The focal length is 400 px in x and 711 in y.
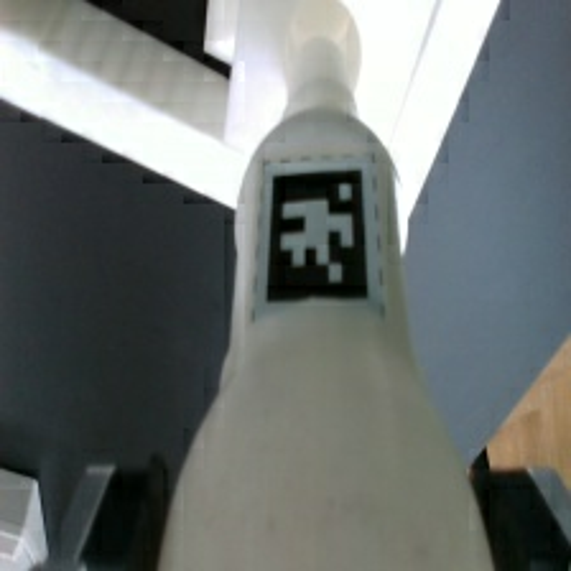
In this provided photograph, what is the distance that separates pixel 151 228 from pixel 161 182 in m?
0.023

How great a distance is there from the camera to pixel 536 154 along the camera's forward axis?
0.706 ft

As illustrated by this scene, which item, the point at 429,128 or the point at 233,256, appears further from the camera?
the point at 233,256

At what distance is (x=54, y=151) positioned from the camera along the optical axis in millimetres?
229

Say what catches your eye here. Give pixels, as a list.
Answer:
- bulb (312, 383)

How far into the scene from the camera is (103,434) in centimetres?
35.0

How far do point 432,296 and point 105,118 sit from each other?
19.9 cm

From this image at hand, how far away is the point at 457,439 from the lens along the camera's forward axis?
0.333 metres

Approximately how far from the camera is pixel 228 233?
248 millimetres

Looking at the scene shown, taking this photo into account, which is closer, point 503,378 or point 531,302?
point 531,302

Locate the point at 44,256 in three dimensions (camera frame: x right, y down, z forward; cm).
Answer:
(-15.9, -0.9, 26.3)

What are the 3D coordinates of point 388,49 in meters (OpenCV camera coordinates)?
(0.040, -0.052, 0.162)

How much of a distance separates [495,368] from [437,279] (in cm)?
7.5

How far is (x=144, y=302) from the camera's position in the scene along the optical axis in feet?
0.910

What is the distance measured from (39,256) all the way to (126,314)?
0.057m

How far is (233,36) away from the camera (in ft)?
0.614

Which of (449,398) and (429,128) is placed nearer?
(429,128)

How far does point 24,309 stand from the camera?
0.286m
